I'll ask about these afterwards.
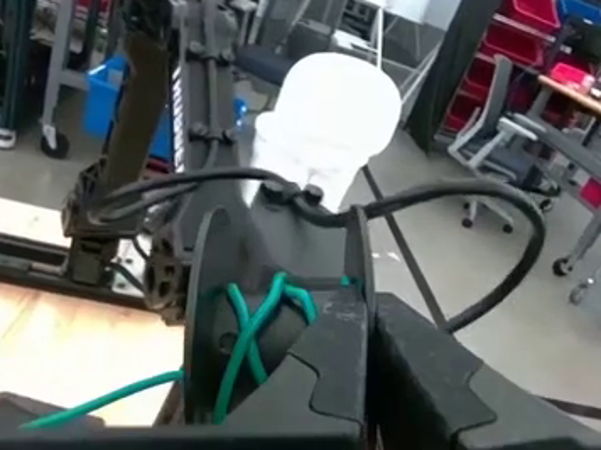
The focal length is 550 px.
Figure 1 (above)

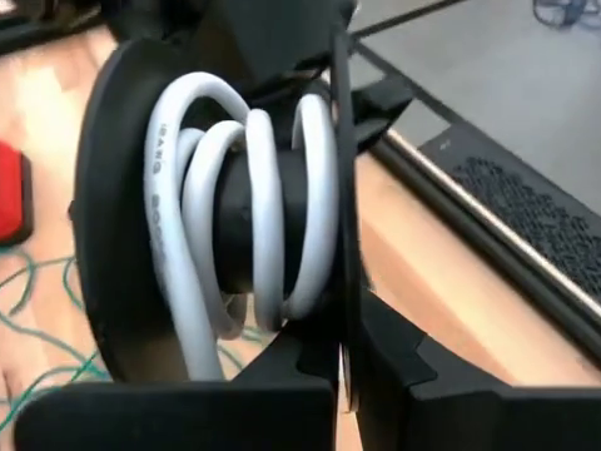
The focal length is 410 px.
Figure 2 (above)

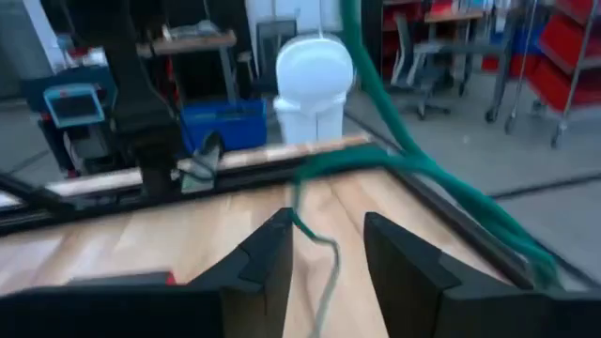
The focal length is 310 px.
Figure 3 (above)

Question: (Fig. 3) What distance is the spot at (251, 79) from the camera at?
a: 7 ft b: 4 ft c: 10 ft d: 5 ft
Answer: c

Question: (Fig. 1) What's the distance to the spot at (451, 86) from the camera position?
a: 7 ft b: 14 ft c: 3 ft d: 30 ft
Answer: b

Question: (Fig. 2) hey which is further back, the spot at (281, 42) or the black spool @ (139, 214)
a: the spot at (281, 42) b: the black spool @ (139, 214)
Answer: a

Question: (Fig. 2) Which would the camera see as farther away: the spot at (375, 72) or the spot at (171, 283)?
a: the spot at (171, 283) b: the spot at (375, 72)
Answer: b

